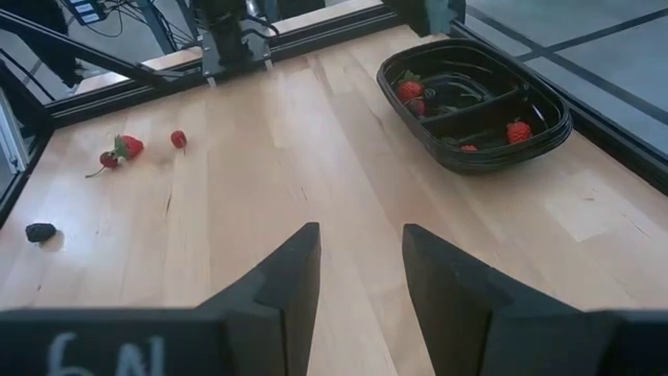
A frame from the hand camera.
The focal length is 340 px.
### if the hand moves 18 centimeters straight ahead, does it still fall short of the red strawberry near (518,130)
Yes.

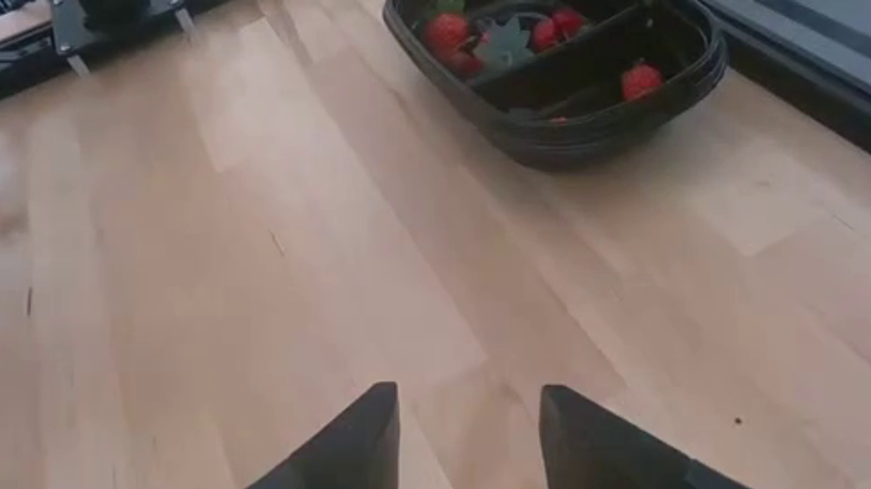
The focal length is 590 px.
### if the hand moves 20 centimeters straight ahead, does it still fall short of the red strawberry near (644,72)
Yes.

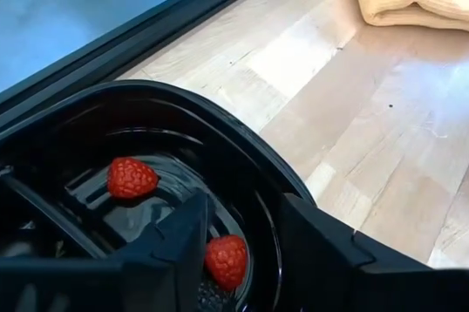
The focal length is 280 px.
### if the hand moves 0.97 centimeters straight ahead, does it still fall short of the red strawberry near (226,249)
Yes.

